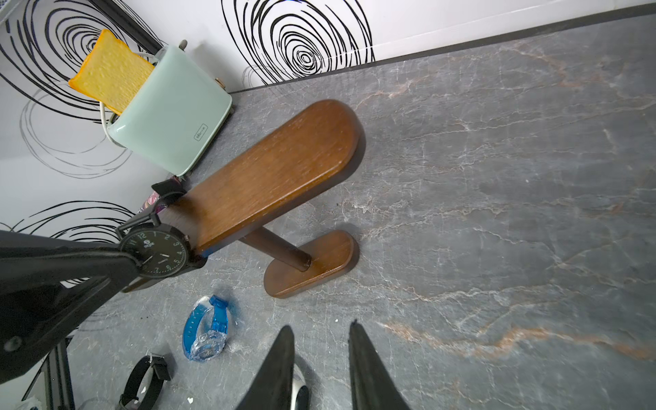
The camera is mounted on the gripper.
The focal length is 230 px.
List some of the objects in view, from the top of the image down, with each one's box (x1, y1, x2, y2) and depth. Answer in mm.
yellow bread slice: [68, 29, 154, 115]; 421 mm
light green toaster: [106, 46, 232, 176]; 487 mm
wooden watch stand: [159, 100, 365, 298]; 127 mm
blue wristwatch: [182, 295, 228, 362]; 289 mm

